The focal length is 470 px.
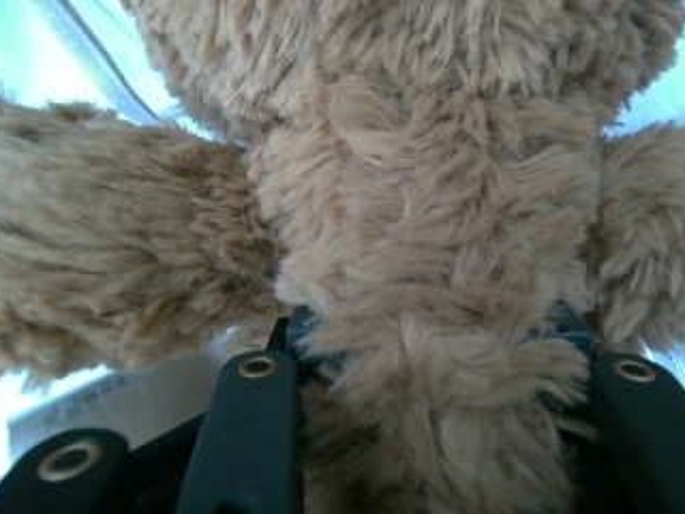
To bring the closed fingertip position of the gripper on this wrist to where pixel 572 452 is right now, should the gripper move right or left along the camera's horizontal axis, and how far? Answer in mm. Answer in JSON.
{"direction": "right", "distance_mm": 18}

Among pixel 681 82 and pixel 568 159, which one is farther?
pixel 681 82

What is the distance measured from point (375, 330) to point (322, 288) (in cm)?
1.2

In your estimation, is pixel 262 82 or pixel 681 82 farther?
pixel 681 82

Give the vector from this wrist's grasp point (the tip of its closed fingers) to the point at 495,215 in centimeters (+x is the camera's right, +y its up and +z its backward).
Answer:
(1.0, 1.4, 3.4)

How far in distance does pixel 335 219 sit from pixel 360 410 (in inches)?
1.27

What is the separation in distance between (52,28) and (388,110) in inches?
11.89

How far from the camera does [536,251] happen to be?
0.077 metres

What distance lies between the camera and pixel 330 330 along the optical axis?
0.079 meters

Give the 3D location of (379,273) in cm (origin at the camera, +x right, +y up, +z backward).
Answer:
(0.6, -0.3, -7.8)

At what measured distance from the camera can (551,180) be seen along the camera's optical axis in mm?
78

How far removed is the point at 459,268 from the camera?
0.077 meters

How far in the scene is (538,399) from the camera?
0.069 m

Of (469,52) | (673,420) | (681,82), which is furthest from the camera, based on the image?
(681,82)

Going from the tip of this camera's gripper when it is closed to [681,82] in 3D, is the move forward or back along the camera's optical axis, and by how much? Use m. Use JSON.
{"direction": "forward", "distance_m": 0.123}

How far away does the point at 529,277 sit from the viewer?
7.6cm

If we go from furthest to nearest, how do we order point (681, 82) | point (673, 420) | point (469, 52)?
point (681, 82) > point (469, 52) > point (673, 420)

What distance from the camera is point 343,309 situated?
78 mm

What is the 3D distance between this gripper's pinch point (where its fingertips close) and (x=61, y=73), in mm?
282

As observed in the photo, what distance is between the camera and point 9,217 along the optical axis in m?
0.090

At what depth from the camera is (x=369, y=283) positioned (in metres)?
0.078

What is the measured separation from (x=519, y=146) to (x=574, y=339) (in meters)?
0.034

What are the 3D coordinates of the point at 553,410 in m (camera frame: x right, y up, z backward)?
(0.032, -0.023, -0.069)

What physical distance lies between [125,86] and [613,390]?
0.300 metres

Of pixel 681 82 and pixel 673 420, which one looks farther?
pixel 681 82

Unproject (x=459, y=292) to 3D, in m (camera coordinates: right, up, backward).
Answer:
(0.019, -0.006, -0.076)
